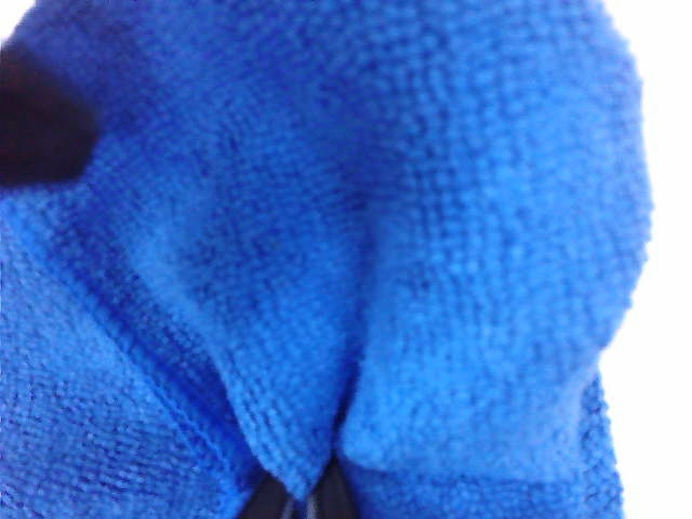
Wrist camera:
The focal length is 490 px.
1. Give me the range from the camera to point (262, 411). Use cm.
8.1 cm.
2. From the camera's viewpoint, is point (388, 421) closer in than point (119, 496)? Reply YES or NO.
YES.
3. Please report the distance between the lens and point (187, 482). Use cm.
9.9 cm.
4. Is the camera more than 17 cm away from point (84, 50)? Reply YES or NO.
NO.
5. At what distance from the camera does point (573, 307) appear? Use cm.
6.4 cm.
